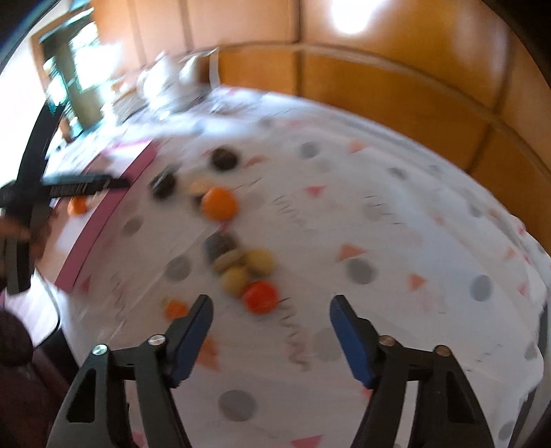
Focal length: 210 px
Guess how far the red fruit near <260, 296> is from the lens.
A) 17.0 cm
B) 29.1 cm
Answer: A
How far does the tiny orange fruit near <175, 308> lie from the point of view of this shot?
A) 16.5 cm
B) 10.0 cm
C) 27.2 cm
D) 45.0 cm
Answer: A
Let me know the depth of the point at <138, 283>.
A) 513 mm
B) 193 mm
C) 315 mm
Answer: B
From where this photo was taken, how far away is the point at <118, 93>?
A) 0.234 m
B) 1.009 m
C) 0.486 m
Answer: C
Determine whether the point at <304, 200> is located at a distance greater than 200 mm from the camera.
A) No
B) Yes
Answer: B
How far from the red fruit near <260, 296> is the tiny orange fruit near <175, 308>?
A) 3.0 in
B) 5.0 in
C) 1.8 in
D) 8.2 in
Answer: A
